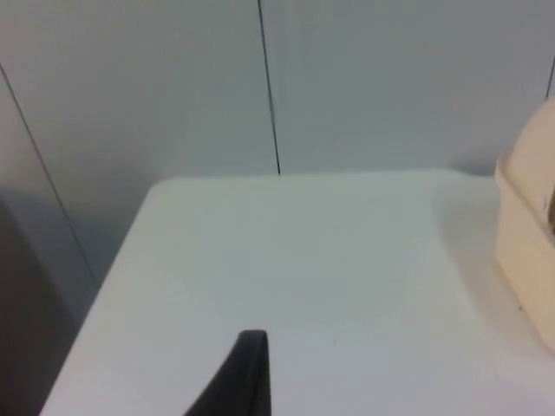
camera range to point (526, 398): 511 millimetres
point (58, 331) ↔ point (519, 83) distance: 1027 millimetres
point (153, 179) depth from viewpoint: 906 millimetres
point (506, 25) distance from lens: 709 millimetres
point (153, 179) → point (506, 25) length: 583 millimetres
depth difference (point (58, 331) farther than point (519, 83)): 422 millimetres
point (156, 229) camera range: 789 millimetres
